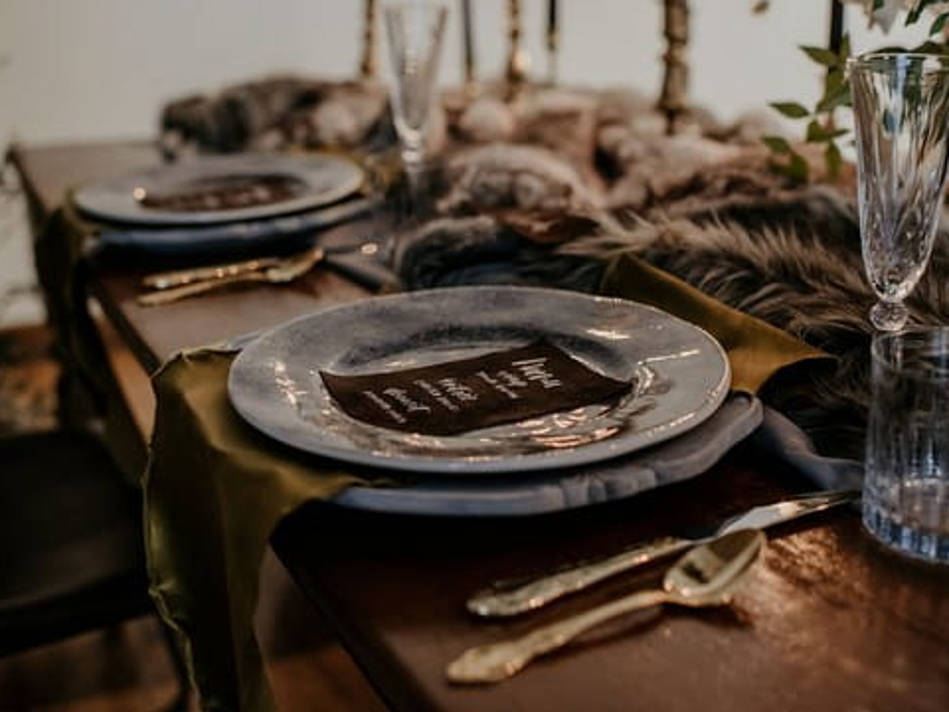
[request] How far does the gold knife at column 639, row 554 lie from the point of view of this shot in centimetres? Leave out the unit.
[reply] 91
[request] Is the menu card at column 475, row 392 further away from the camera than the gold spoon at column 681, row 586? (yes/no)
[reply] yes
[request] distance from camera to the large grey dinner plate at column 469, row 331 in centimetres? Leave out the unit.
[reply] 116
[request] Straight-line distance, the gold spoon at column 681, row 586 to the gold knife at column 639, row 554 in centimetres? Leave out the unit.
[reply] 3
